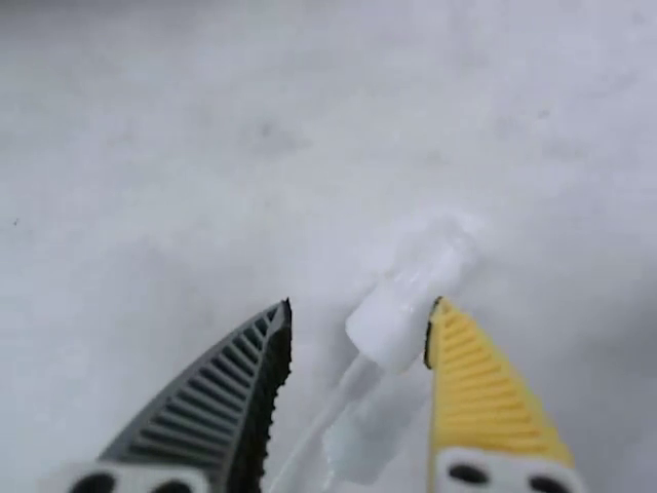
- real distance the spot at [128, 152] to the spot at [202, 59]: 3.6 centimetres.
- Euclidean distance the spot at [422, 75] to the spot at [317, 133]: 3.3 centimetres.
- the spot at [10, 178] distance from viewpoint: 14.5 centimetres.
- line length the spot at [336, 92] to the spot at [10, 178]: 10.4 centimetres.
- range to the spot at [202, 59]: 13.0 centimetres.
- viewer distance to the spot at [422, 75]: 13.0 centimetres.
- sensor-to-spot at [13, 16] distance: 12.6 centimetres.
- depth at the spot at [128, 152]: 14.0 centimetres.
